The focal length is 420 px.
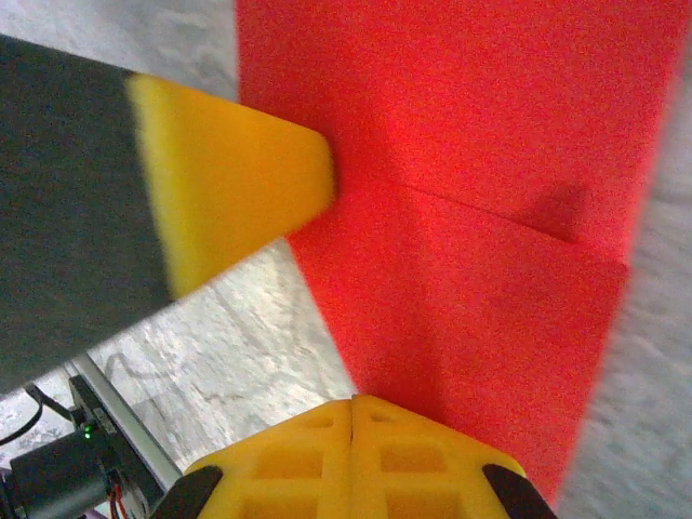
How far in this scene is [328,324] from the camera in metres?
0.105

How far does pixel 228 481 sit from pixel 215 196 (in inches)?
1.72

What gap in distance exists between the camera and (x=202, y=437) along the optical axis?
7.62 inches

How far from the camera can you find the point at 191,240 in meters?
0.068

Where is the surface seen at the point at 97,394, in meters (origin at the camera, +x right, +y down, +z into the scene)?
(-0.219, 0.118, 0.368)

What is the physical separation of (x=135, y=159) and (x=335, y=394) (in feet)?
0.245

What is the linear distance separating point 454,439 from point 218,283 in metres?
0.098

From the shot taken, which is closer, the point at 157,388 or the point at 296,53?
the point at 296,53

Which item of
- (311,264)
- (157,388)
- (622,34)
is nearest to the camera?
(622,34)

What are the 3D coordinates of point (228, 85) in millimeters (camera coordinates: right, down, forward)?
(-32, -47, 112)

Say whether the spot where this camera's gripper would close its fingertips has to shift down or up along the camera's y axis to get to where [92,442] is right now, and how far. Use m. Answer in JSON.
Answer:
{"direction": "down", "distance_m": 0.111}

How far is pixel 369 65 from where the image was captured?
0.078 meters

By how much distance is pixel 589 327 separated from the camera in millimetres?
61

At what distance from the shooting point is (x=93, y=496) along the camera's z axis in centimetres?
32.3

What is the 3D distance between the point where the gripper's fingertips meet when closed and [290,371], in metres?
0.035

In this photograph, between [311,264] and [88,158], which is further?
[311,264]

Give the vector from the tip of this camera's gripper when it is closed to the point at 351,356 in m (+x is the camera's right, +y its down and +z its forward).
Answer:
(0.000, -0.012, 0.007)

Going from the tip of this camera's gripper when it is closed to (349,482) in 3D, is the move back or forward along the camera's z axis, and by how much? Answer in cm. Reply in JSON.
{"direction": "back", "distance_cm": 3.3}

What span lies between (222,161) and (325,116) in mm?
29

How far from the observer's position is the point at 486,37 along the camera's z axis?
0.201 feet

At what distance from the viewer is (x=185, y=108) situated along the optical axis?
6.5 centimetres

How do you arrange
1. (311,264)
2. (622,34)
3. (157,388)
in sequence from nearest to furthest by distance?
(622,34) → (311,264) → (157,388)

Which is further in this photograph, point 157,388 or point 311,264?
point 157,388

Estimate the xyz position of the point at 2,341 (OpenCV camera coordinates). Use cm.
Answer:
(-5.3, 1.2, 6.4)

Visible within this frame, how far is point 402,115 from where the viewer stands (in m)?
0.075

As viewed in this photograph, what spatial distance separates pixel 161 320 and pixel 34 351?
137 millimetres

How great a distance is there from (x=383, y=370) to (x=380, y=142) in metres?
0.049
